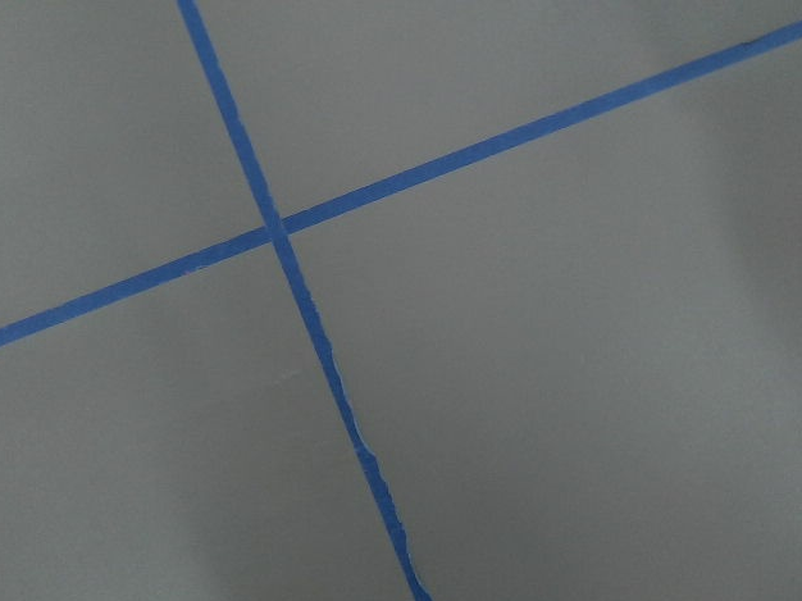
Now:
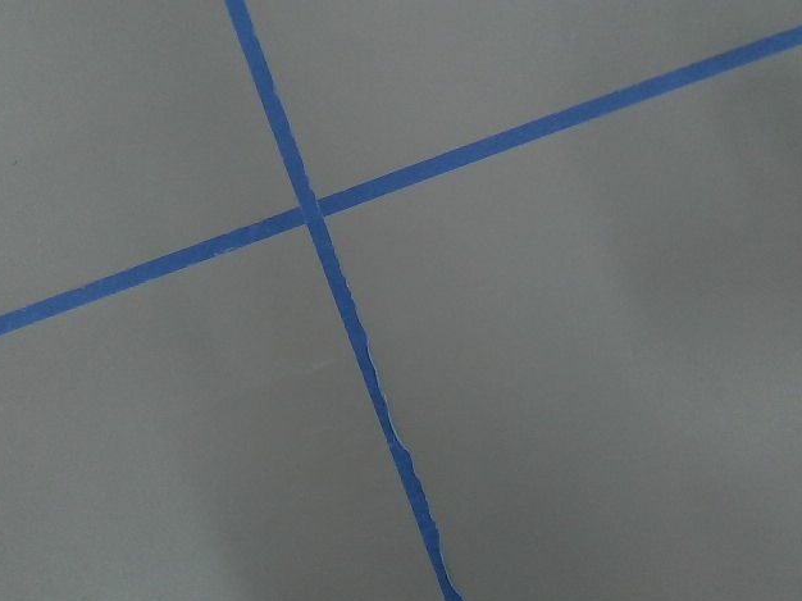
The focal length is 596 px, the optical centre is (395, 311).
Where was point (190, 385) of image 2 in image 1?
[164, 397]
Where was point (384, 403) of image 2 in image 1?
[350, 409]
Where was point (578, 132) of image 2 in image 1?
[525, 149]
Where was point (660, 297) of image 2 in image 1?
[608, 302]
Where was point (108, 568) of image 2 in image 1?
[88, 576]
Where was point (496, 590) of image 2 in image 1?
[462, 587]
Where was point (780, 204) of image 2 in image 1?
[719, 211]
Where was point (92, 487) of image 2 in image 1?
[72, 498]
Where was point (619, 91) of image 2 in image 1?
[562, 110]
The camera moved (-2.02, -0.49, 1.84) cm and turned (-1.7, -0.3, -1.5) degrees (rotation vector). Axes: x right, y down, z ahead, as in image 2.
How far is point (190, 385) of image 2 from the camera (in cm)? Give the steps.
Same point in image 1: (164, 397)
Lens distortion: small
With the camera's turn undone = (164, 397) rotated by (1.7, 0.3, 1.5) degrees = (166, 373)
Disparity in x = 166 - 190 = -24 px
Pixels from centre = 166 - 395 = -229 px
Depth = (focal length * move right - pixels from centre * move ahead) / disparity = (596 * (-2.02) - (-229) * 1.84) / (-24) = (-1203.92 - (-421.36)) / (-24) = -782.56 / (-24) = 32.6 cm
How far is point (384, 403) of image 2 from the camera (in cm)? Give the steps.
Same point in image 1: (350, 409)
Lens distortion: small
With the camera's turn undone = (350, 409) rotated by (1.7, 0.3, 1.5) degrees = (351, 390)
Disparity in x = 351 - 384 = -33 px
Pixels from centre = 351 - 395 = -44 px
Depth = (focal length * move right - pixels from centre * move ahead) / disparity = (596 * (-2.02) - (-44) * 1.84) / (-33) = (-1203.92 - (-80.96)) / (-33) = -1122.96 / (-33) = 34.0 cm
